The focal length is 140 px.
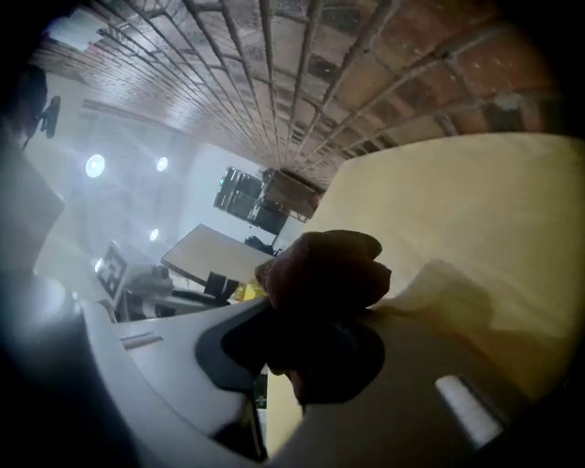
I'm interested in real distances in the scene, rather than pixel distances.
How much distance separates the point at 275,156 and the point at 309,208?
90.4 centimetres

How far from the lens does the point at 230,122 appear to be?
2.048 feet

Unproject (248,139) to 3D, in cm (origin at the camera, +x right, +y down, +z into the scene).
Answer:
(-35.9, -70.1, 94.5)

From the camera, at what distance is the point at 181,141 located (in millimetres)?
3811

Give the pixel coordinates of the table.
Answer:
[475,210]

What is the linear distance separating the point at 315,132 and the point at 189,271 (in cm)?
171.4

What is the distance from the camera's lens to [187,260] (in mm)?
1371

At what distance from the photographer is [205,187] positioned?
15.300 ft

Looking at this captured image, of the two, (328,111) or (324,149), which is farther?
(324,149)

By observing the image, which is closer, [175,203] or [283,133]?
[283,133]

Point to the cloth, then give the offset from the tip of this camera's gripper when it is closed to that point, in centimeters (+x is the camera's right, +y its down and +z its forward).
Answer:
(324,275), offset (2.5, -2.4, -2.6)

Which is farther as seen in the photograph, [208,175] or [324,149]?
[208,175]

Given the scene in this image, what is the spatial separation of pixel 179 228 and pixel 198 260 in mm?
4805

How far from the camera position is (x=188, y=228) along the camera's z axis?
15.864 ft

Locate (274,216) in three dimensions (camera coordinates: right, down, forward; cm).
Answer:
(-76.3, -48.9, 544.7)

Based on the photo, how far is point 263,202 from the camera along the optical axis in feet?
17.435

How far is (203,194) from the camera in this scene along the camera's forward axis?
4704 mm

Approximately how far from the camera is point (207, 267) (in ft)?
4.809

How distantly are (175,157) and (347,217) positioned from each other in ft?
21.143
